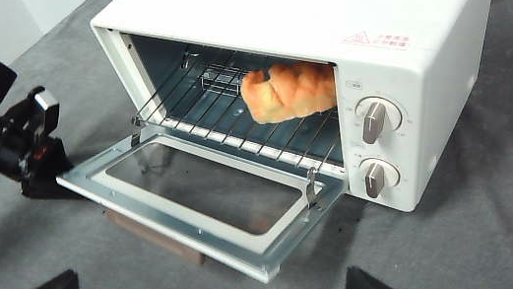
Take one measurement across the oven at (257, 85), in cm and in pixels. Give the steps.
Physical size ≈ 39.0 cm
Opposite edges: (106, 54), (453, 126)
Size in the image = sqrt((453 - 106)^2 + (126 - 54)^2) = 354 px
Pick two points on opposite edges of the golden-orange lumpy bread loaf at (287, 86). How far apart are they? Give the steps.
Physical size ≈ 5.3 cm
Opposite edges: (283, 64), (294, 117)
Size in the image = sqrt((294 - 283)^2 + (117 - 64)^2) = 54 px
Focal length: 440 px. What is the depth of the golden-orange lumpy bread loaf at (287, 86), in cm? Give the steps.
Depth = focal length * physical size / size in the image = 440 * 5.3 / 54 = 43.2 cm
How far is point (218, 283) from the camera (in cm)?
47.8
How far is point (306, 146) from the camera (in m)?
0.502
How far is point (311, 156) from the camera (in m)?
0.484
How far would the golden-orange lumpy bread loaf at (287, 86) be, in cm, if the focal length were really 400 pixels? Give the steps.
Depth = focal length * physical size / size in the image = 400 * 5.3 / 54 = 39.3 cm
